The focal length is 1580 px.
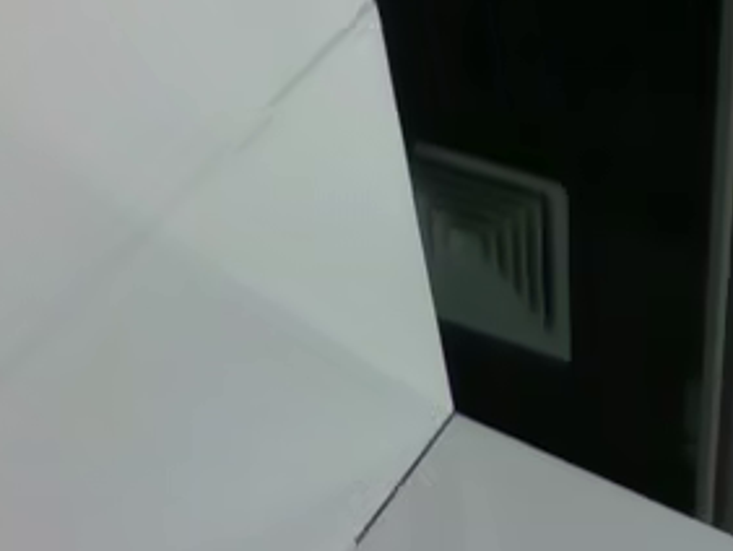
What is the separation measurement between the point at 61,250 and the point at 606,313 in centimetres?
322.8

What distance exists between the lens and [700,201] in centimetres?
357.5

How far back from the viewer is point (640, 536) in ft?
4.181

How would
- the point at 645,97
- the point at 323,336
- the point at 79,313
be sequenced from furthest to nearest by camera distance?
the point at 645,97, the point at 323,336, the point at 79,313

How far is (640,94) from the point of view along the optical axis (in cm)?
347.4

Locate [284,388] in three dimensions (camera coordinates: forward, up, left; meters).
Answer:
(1.128, -0.081, 0.059)

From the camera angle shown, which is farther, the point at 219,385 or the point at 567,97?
the point at 567,97

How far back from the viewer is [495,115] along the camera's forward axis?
148.28 inches

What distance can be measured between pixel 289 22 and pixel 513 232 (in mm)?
2997

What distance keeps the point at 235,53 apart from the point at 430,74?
2847 millimetres

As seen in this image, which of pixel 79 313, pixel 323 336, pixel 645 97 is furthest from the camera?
pixel 645 97

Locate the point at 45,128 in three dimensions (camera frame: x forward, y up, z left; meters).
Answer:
(0.840, 0.076, 0.168)

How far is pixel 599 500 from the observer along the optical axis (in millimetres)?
1307

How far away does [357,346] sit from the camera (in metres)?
1.217

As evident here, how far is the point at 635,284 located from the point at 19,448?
3118 mm

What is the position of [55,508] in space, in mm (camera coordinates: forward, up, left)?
(919, -136, 181)

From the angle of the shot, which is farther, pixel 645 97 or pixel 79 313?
pixel 645 97

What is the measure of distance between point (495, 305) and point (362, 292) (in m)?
3.026

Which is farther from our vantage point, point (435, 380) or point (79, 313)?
point (435, 380)

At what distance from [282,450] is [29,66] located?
411 mm

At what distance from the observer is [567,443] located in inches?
174.30

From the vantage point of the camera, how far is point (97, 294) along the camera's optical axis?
36.02 inches

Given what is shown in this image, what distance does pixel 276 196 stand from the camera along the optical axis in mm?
1064
